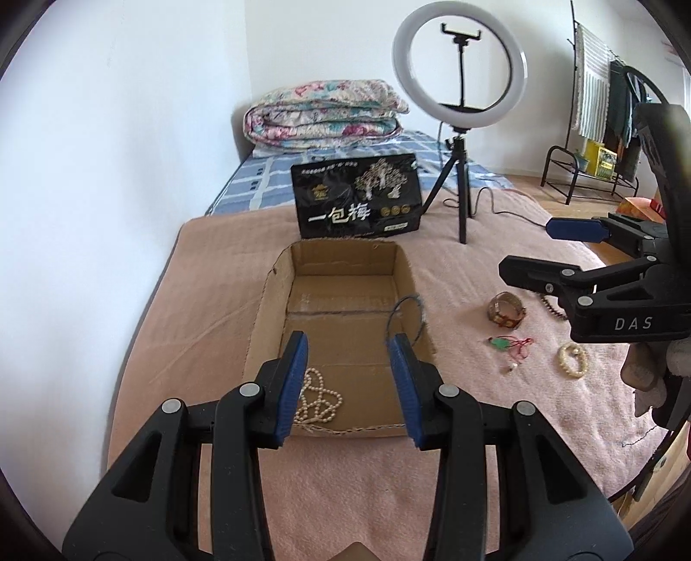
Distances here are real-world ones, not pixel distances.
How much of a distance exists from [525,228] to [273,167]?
2.847 feet

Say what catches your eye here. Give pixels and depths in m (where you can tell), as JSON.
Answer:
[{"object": "watch", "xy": [506, 309], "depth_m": 0.339}, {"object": "thin dark hoop", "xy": [406, 319]}, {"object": "pearl bracelet", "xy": [572, 360]}, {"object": "box", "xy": [268, 311], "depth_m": 0.303}, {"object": "green pendant", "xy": [501, 343], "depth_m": 0.297}, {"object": "pearl necklace", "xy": [318, 401]}]

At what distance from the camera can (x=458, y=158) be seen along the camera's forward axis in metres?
0.447

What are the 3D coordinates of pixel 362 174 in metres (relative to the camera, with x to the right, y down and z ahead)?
(0.028, -0.172, 0.446)

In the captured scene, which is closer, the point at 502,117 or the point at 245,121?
the point at 502,117

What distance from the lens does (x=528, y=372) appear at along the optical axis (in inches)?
10.22

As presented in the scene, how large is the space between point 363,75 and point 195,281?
1519mm

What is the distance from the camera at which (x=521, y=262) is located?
128mm

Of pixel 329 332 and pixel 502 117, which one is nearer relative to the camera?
pixel 329 332

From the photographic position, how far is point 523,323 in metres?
0.318

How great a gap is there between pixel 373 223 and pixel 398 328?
8.75 inches

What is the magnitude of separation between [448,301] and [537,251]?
0.903ft

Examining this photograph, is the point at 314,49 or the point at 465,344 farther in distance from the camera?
the point at 314,49

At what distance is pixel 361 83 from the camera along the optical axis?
3.118 ft

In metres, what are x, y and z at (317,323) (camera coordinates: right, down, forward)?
(-0.038, 0.065, 0.338)

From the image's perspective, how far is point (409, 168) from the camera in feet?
1.511

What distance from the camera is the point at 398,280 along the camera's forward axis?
369 mm

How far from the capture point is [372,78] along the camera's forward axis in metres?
1.292
